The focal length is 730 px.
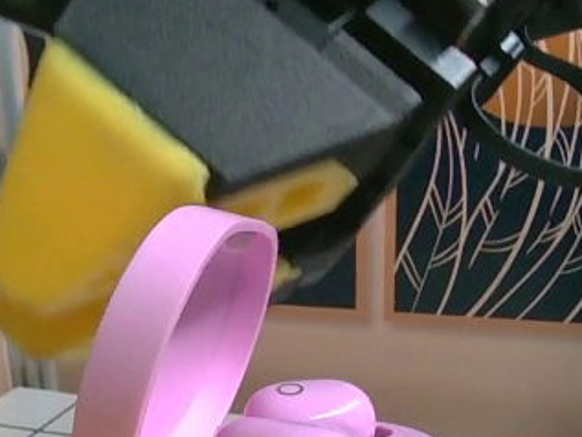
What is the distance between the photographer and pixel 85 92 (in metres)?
0.110

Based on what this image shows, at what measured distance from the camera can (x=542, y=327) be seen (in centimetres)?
73.4

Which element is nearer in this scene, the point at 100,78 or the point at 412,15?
the point at 100,78

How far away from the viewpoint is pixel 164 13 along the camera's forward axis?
0.395 feet

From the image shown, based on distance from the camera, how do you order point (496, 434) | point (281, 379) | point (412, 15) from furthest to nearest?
point (281, 379), point (496, 434), point (412, 15)

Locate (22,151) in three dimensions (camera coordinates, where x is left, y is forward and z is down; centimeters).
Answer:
(4.1, 11.3, -1.0)

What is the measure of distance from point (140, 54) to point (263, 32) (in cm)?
2.2

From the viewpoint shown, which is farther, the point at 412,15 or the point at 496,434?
the point at 496,434

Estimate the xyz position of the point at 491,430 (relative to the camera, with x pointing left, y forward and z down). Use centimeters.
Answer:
(-21.5, 75.9, 22.8)

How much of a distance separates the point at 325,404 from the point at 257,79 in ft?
0.173

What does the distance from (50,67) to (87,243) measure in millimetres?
27

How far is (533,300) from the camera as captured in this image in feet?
2.404

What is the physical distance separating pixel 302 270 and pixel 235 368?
0.197 ft

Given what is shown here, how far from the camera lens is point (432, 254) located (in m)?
0.756

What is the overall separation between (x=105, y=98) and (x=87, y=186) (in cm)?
1.3

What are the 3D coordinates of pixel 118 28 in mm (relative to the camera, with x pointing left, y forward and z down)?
(27, 117, -29)

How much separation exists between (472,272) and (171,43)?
0.667 metres

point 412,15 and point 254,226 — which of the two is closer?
point 254,226

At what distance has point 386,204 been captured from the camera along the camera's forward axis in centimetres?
76.1

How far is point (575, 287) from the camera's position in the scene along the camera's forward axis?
2.362 feet

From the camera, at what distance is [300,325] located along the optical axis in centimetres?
80.4

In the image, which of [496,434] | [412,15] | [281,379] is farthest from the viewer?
[281,379]

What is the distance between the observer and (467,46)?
0.153 metres
